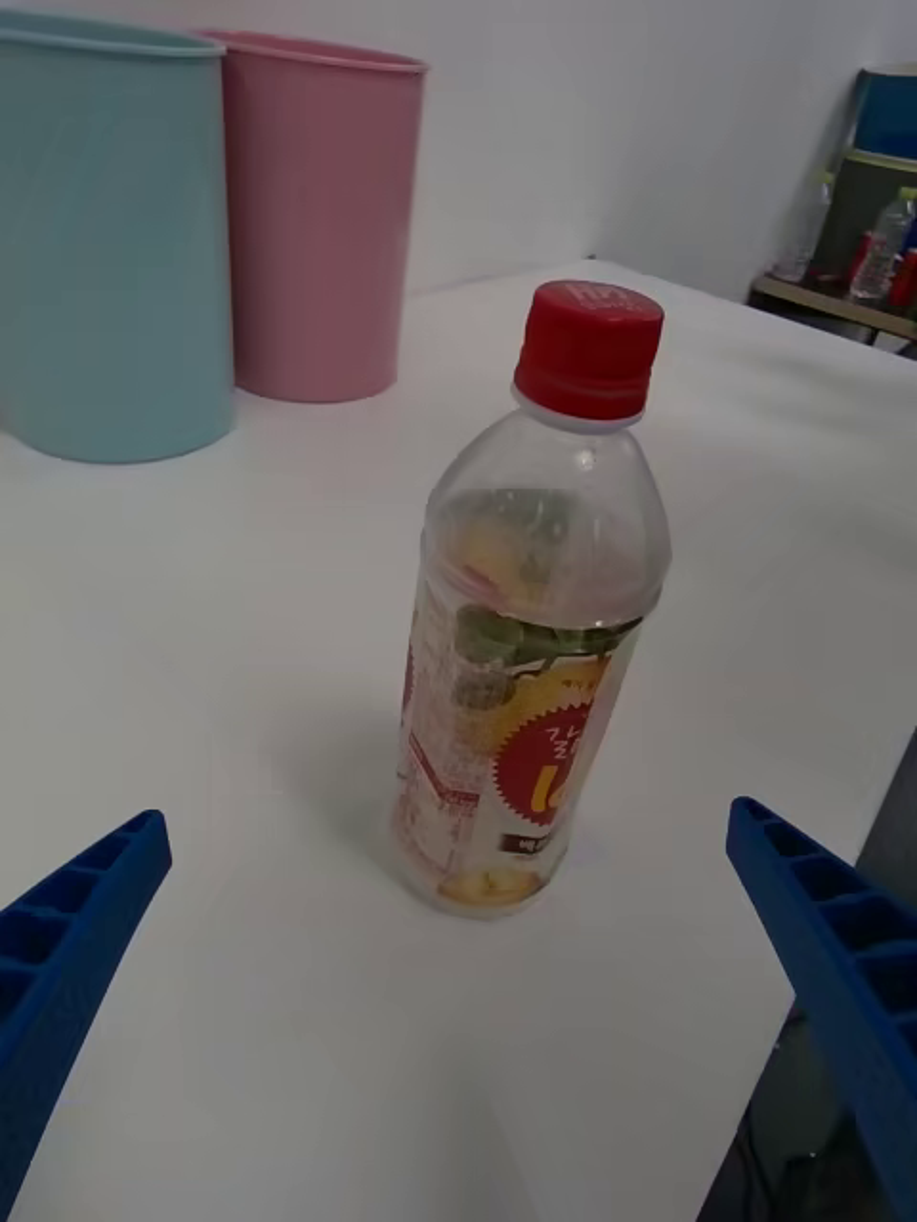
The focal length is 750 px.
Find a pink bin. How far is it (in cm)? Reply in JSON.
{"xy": [319, 167], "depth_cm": 48.0}
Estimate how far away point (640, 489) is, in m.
0.19
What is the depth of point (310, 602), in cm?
38.3
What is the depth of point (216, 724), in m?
0.31
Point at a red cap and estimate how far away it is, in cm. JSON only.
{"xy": [583, 350], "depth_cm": 16.1}
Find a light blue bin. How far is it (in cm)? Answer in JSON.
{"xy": [115, 264], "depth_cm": 41.1}
